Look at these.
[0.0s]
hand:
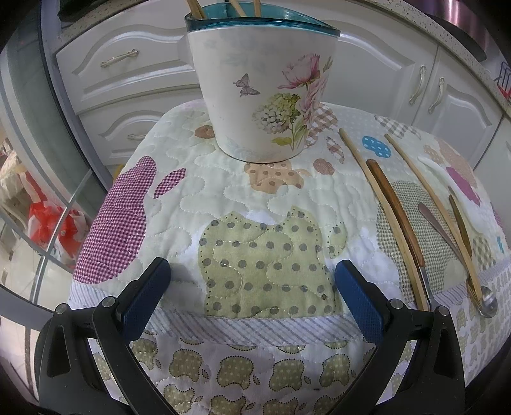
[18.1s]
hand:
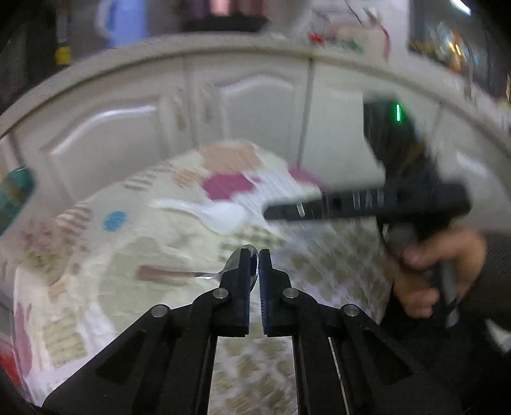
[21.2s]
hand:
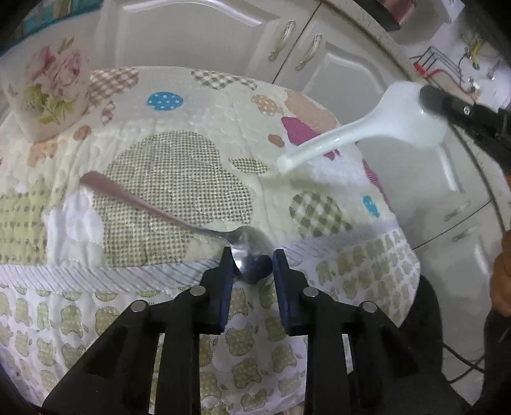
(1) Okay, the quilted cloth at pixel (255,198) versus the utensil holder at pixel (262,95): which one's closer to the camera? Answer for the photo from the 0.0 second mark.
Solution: the utensil holder
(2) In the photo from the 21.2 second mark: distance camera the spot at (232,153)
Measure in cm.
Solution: 17.4 cm
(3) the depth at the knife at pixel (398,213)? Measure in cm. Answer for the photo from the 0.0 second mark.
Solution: 13.0 cm
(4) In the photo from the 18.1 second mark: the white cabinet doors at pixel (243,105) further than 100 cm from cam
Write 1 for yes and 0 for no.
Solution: 0
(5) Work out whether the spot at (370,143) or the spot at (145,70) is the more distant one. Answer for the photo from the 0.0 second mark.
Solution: the spot at (145,70)
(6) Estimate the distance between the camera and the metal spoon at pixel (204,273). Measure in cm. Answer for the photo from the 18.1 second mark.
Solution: 20.0 cm
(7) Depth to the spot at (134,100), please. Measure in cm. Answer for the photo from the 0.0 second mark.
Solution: 33.8 cm
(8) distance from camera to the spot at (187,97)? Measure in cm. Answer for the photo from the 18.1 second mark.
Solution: 38.3 cm
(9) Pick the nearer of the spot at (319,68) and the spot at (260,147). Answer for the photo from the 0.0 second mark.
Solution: the spot at (319,68)
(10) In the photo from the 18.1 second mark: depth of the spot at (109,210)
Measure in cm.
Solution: 26.0 cm
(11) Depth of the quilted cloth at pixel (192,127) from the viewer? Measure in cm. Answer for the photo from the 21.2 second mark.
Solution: 17.2 cm
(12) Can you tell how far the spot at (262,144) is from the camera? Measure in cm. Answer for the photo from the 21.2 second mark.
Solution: 19.7 cm
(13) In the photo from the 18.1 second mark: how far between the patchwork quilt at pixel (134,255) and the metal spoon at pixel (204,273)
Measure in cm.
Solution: 9.6 cm
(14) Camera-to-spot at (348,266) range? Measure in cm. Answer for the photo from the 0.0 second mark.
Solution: 9.6 cm
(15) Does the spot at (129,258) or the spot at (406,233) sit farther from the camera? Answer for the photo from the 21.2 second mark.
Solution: the spot at (406,233)
